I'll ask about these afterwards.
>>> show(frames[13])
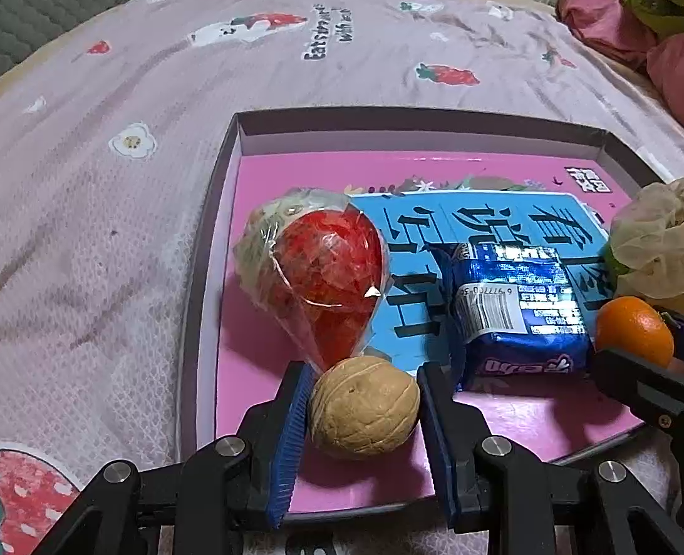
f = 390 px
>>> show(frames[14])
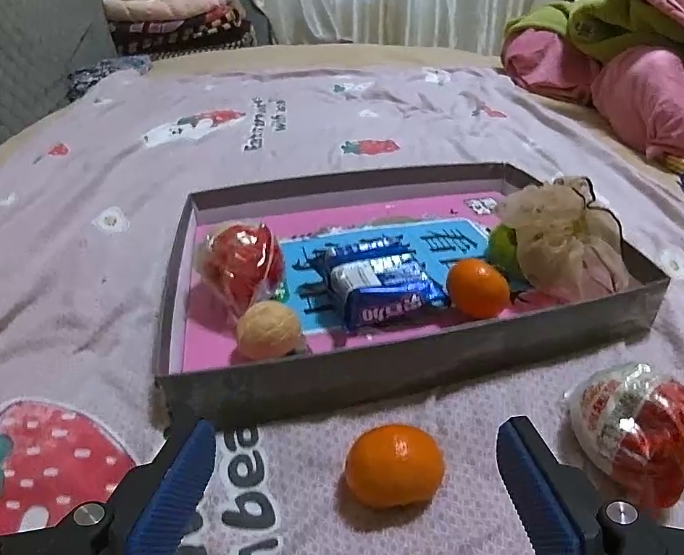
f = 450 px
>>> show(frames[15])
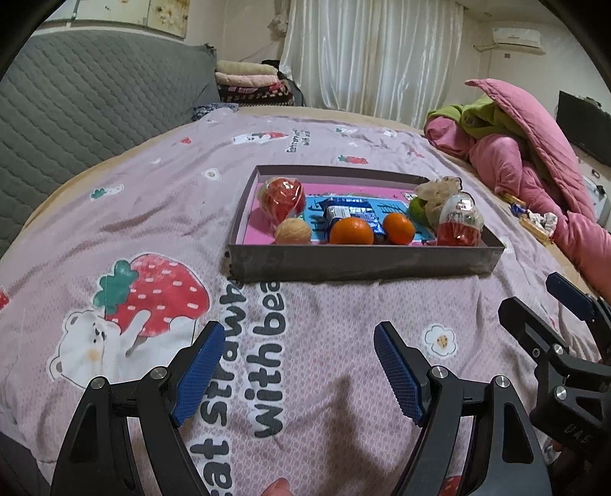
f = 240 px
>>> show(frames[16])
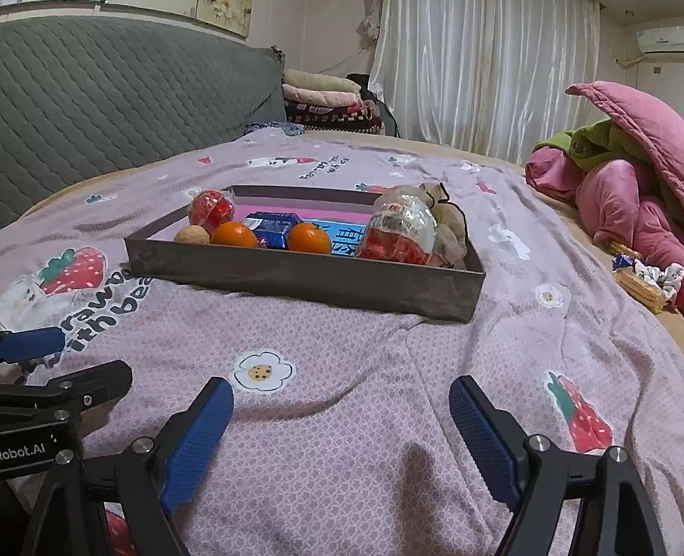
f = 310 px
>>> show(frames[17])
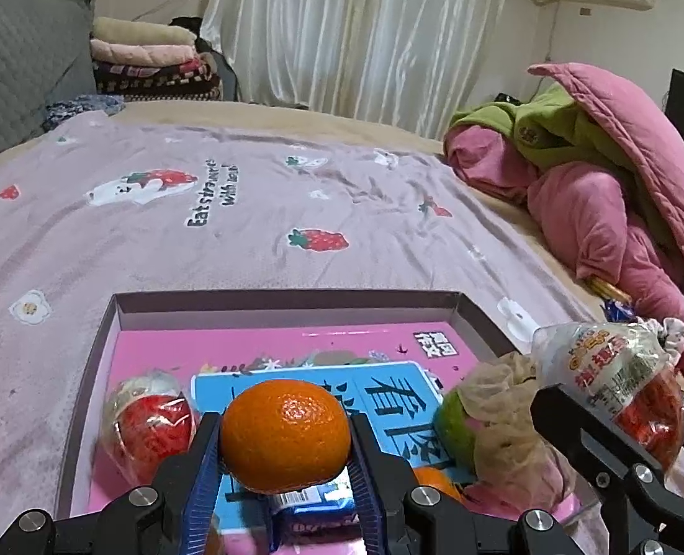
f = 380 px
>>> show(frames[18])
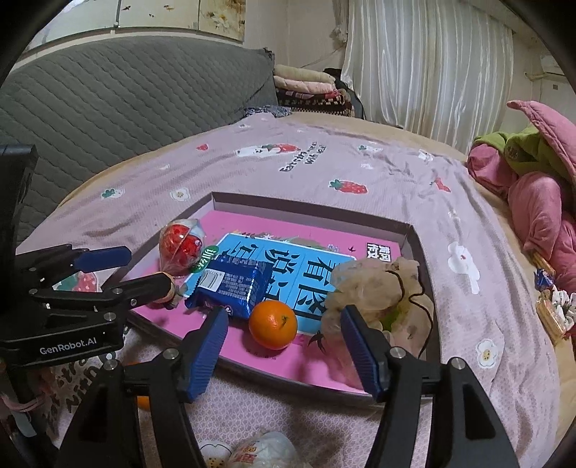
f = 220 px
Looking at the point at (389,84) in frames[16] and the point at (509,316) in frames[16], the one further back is the point at (389,84) in frames[16].
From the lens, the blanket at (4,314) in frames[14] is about 26 centimeters away.
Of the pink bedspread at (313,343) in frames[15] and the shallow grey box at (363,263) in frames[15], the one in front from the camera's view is the pink bedspread.
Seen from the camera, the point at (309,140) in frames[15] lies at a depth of 58 centimeters.
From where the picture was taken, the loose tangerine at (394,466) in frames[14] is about 16 centimeters away.
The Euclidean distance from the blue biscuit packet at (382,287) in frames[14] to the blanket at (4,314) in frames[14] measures 27 centimeters.
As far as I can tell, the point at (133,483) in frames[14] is 8 centimeters from the camera.
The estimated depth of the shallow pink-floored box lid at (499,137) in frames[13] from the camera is 26 centimeters.
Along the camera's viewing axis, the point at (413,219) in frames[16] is 21 centimeters out.
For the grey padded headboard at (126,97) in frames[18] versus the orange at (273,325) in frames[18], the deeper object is the grey padded headboard.
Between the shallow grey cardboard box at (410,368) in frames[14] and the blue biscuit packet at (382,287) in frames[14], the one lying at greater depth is the blue biscuit packet.
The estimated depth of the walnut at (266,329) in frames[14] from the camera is 21 centimeters.
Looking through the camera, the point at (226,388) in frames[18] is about 14 centimeters away.
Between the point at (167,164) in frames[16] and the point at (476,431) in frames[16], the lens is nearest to the point at (476,431) in frames[16].
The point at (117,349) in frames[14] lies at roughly 25 centimeters from the camera.
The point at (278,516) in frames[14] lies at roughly 16 centimeters from the camera.
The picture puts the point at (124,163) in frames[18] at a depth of 55 centimeters.
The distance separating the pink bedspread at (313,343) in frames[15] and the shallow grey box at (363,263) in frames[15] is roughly 8 centimeters.
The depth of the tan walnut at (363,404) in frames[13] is 10 centimeters.
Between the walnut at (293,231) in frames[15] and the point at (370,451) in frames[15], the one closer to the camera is the point at (370,451) in frames[15].
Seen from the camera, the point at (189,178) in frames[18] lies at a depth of 41 centimeters.
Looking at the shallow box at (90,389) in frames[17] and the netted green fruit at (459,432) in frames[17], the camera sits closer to the shallow box.
